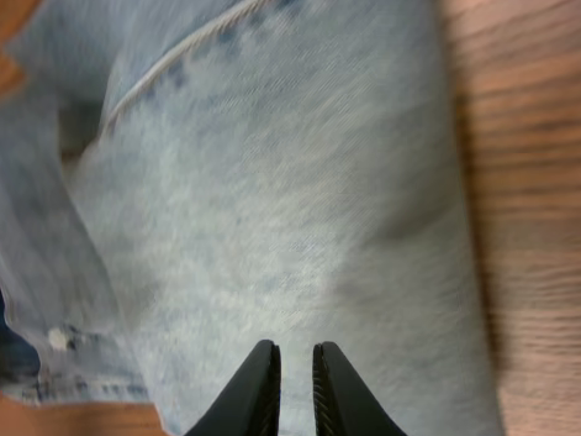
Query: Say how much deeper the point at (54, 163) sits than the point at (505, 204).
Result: 7.5 cm
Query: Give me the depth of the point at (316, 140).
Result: 13.4 cm
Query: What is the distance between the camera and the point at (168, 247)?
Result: 17.0 cm
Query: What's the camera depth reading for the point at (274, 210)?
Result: 14.8 cm
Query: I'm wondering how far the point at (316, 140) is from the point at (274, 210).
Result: 3.1 cm
